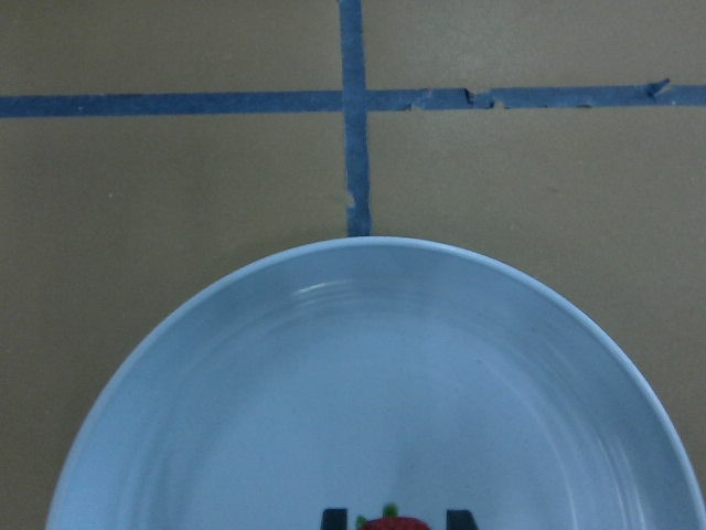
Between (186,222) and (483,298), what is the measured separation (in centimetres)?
11.6

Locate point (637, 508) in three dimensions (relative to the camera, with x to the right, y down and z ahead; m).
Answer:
(0.097, 0.084, 0.175)

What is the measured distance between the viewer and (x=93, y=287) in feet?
0.632

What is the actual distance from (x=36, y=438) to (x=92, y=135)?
0.385 feet

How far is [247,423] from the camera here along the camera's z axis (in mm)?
181

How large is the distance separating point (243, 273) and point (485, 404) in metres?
0.099

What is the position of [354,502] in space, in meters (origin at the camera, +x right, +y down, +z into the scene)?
(0.000, 0.083, 0.178)

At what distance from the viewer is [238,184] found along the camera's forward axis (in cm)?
20.3

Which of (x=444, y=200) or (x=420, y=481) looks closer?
(x=420, y=481)

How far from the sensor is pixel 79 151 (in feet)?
0.672

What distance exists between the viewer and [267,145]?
0.681ft

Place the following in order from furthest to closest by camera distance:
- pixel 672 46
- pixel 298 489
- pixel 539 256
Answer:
1. pixel 672 46
2. pixel 539 256
3. pixel 298 489

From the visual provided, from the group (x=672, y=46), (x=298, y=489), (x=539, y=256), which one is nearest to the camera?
(x=298, y=489)

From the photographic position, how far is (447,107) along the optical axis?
214 millimetres

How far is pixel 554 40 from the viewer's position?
0.222 meters

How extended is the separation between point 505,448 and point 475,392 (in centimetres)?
2.2

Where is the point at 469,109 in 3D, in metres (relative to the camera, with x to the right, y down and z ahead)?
(0.048, -0.064, 0.214)

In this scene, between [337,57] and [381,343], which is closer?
[381,343]

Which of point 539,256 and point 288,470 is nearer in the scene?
point 288,470

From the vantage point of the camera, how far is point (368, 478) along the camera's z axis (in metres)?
0.179

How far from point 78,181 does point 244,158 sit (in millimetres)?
66

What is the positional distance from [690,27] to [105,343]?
0.915 feet

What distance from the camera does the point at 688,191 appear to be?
0.682ft
